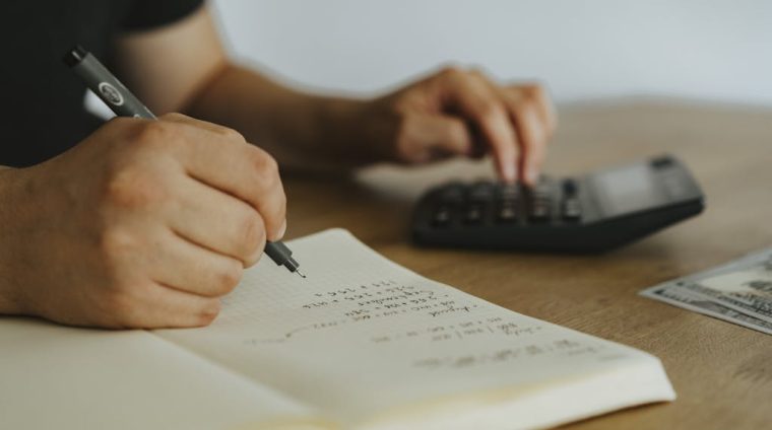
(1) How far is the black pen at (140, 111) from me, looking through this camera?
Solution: approximately 61.5 cm
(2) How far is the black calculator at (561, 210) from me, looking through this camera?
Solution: approximately 72.2 cm
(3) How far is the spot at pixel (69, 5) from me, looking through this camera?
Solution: approximately 87.9 cm
